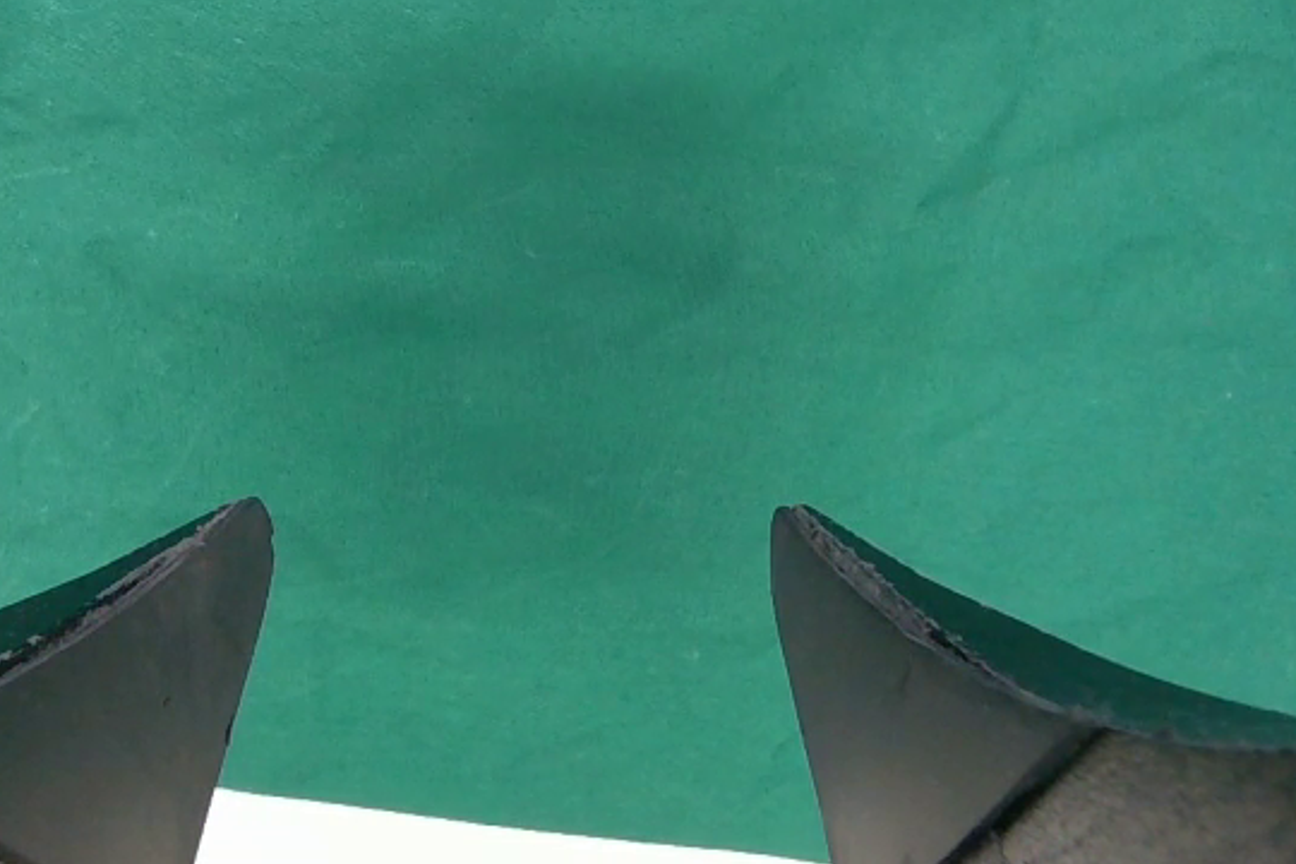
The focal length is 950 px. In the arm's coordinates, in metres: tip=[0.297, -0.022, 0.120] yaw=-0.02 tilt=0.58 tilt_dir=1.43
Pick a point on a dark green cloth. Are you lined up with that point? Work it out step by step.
Dark green cloth: pixel (524, 205)
Going straight down, the gripper lands at: (508, 359)
Gap right in the image ≈ 0.004 m
Gap up in the image ≈ 0.040 m
Image right, in the arm's axes = (cos(yaw), sin(yaw)) = (cos(-0.02), sin(-0.02)) = (1.000, -0.020)
Image up, in the arm's axes = (-sin(yaw), cos(yaw)) = (0.020, 1.000)
Move = gap right * image right + gap up * image up = 0.004 * (1.000, -0.020) + 0.040 * (0.020, 1.000) = (0.005, 0.040) m
New position = tip + move = (0.297, -0.022) + (0.005, 0.040) = (0.302, 0.018) m
Length of the move = sqrt(0.005^2 + 0.040^2) = 0.040 m
Lined up (within 0.02 m)? 0.040 >= 0.02, so no
